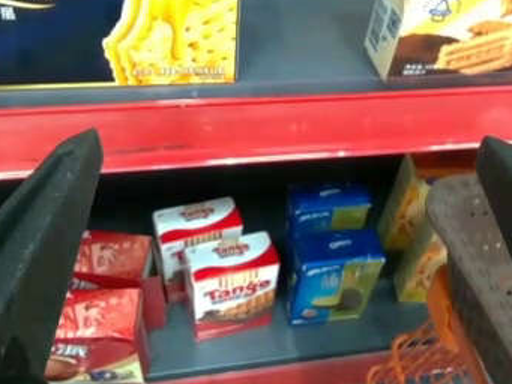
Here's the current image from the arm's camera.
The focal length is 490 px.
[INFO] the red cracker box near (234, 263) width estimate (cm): 10.3
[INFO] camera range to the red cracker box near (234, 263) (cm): 56.1
